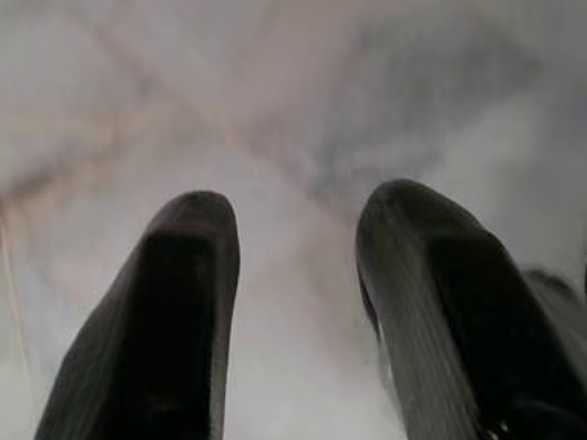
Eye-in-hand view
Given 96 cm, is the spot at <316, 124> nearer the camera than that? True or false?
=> true
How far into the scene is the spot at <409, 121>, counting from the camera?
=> 63.4 cm
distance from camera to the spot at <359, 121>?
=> 63.7 cm
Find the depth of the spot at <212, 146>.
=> 64.8 cm
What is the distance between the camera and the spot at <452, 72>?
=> 62.7 cm
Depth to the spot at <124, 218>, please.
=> 66.2 cm
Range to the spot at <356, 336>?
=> 65.2 cm
